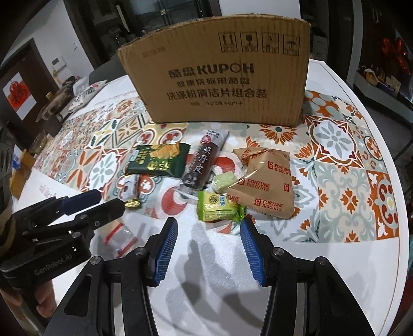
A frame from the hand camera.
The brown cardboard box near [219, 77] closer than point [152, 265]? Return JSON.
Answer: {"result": false}
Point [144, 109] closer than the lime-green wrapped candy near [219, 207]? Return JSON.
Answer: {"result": false}
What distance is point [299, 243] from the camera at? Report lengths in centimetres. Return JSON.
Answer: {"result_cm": 12.5}
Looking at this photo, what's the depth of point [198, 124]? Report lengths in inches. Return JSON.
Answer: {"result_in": 9.3}
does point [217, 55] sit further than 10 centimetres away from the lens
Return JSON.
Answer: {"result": true}
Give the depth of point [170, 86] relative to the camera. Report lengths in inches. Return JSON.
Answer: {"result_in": 7.2}
